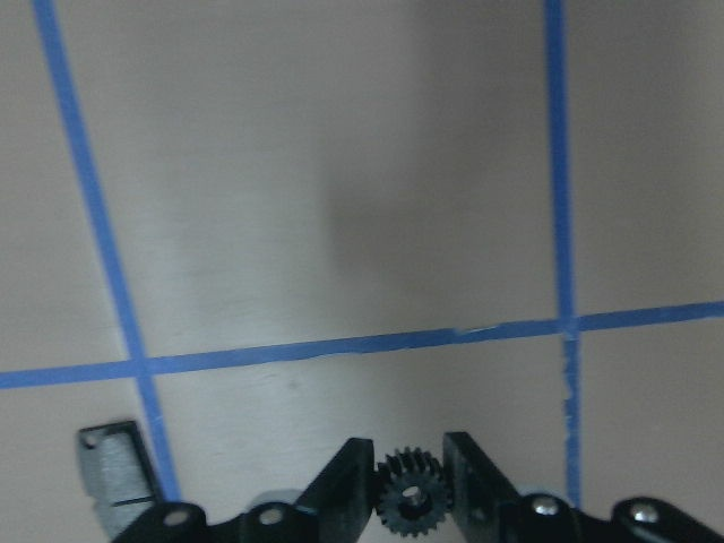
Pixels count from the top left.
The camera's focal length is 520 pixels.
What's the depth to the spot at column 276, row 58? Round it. Close to 10in.
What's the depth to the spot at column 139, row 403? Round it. Close to 12in.
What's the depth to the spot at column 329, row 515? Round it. Close to 5in.
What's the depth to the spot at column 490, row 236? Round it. Close to 11in.
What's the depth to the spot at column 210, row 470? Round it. Close to 12in.
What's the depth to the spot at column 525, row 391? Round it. Close to 12in.
